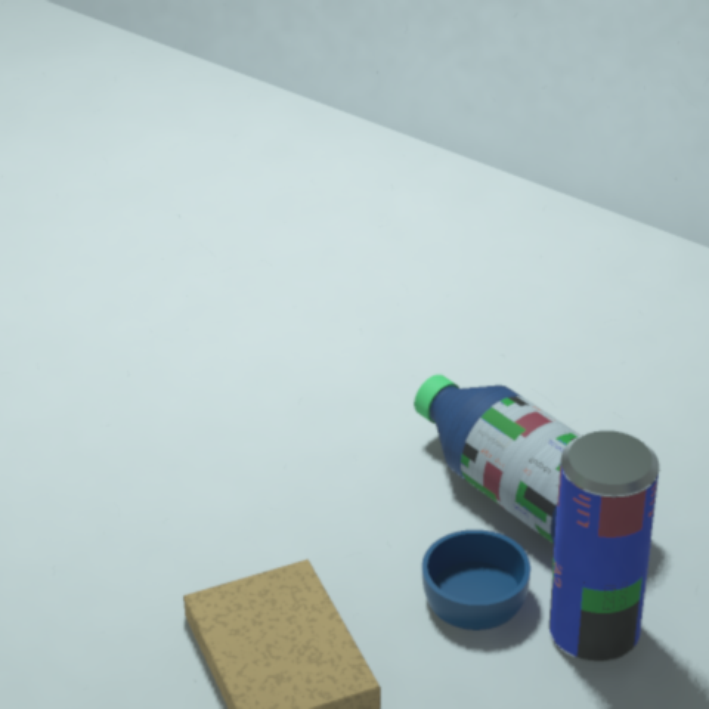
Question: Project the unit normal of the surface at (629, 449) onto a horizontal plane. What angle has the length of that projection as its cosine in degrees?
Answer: 90 deg

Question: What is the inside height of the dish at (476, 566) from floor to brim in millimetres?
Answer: 21 millimetres

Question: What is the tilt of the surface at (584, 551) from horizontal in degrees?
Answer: 90 deg

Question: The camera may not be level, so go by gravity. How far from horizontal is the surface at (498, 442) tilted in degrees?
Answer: 42 deg

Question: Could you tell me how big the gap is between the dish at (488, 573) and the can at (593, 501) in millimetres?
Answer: 16 millimetres

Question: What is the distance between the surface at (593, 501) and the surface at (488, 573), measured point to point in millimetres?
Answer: 147 millimetres

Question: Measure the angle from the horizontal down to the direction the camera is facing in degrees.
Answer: 37 deg

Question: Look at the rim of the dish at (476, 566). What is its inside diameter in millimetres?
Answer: 58 millimetres

